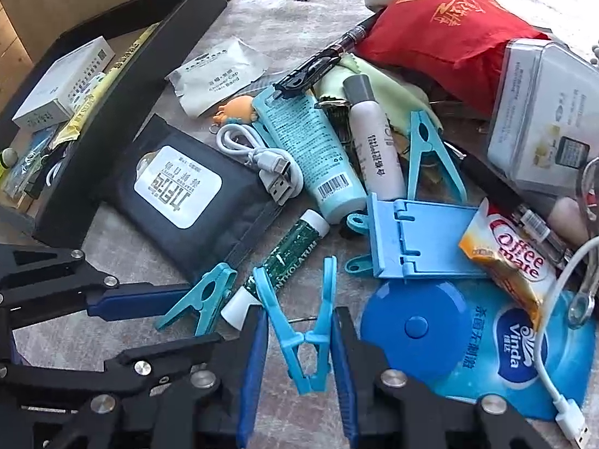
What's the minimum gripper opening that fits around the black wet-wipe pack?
I'd put it at 7.0 centimeters.
